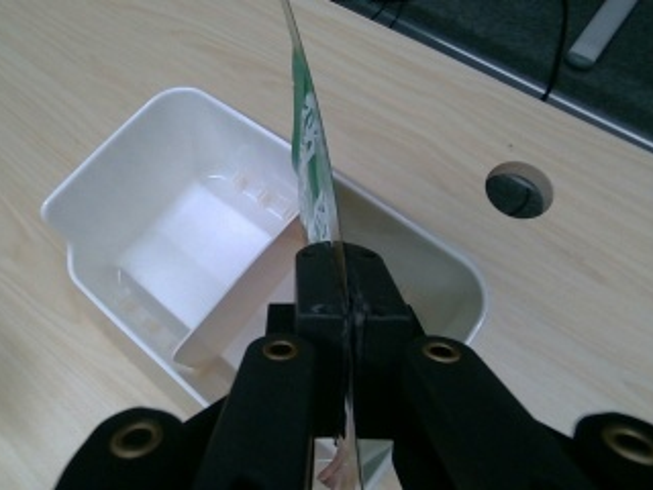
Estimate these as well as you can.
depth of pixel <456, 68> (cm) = 39.6
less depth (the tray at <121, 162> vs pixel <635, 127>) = tray at <121, 162>
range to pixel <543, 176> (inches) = 14.0
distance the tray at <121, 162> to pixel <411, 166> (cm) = 21.6
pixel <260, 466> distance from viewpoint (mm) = 48
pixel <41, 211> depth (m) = 0.247
